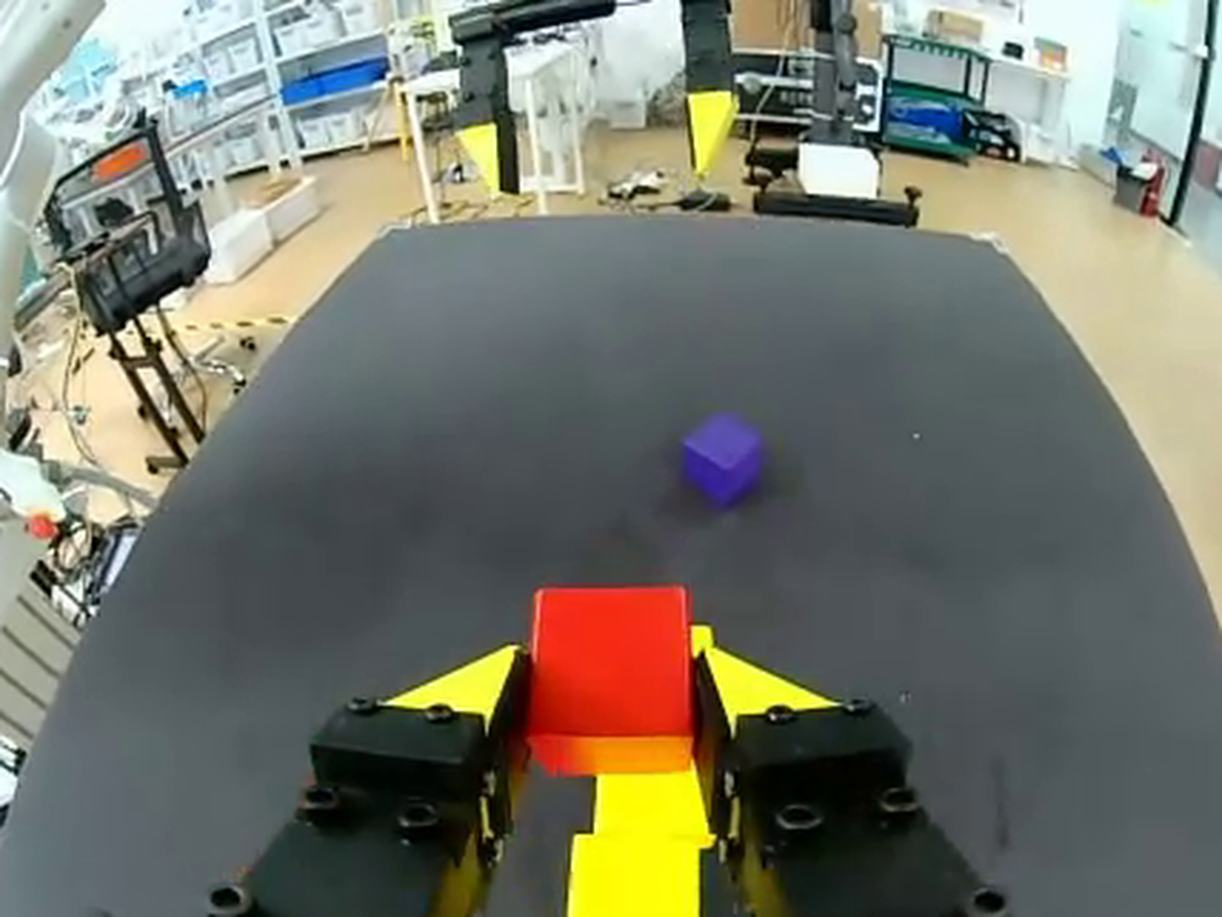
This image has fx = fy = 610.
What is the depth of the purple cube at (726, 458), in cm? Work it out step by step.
Physical size ~ 4.1 cm
Edge pixels: (696, 428), (753, 485)
Size in pixels = sqrt((753 - 696)**2 + (485 - 428)**2) = 81 px
Distance from the camera = focal length * physical size / size in pixels = 610 * 4.1 / 81 = 30.9 cm
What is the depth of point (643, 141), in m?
3.35
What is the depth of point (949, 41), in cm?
300.6
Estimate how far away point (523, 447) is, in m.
0.35
